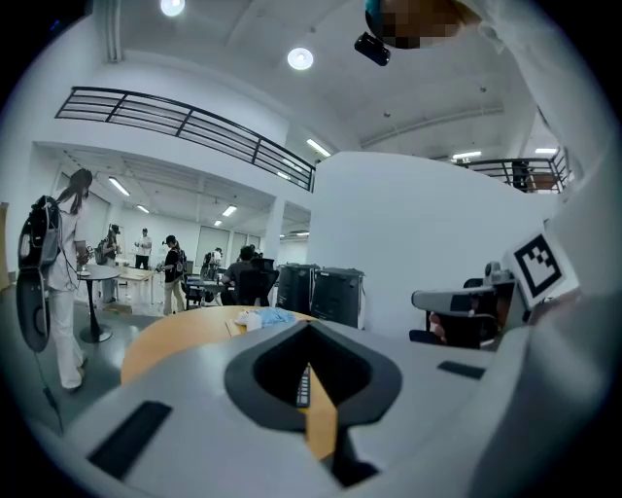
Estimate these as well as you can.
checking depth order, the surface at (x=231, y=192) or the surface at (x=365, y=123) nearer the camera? surface at (x=231, y=192)
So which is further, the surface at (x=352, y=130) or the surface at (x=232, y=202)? surface at (x=352, y=130)
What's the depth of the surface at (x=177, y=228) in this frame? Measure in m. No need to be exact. 3.8
